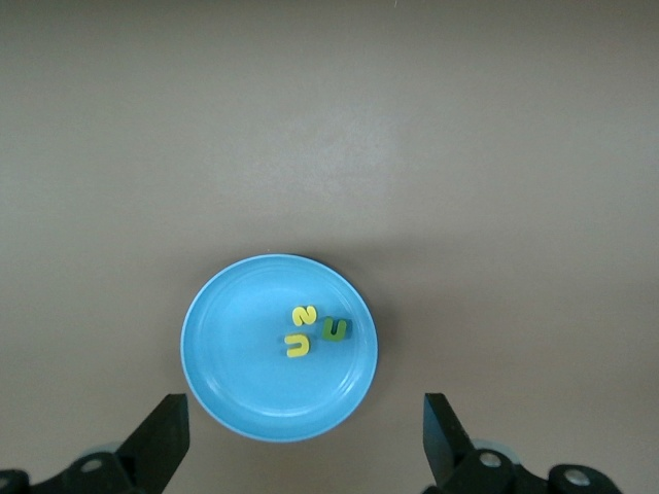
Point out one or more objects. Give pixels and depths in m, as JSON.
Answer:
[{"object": "blue plate", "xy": [232, 376], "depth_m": 0.422}]

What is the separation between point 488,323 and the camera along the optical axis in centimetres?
42.4

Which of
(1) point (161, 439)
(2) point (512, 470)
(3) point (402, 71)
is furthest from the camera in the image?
(3) point (402, 71)

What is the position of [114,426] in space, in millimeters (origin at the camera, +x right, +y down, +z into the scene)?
(-239, 192, 434)

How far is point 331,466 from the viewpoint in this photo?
17.41 inches

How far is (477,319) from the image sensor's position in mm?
423

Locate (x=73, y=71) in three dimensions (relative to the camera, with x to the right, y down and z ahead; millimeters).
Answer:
(-254, -177, 388)

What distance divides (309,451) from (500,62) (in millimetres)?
454

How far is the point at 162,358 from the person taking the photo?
1.395 ft

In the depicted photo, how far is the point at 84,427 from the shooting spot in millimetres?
433

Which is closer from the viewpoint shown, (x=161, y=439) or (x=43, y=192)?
(x=161, y=439)

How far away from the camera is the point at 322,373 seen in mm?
421

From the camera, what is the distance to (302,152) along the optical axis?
1.312 ft

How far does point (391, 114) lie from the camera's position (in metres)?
0.396

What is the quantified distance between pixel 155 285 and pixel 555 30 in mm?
476

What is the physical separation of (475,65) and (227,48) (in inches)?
9.61

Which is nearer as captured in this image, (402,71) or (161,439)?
(161,439)

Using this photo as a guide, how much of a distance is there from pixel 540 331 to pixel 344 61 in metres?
0.347
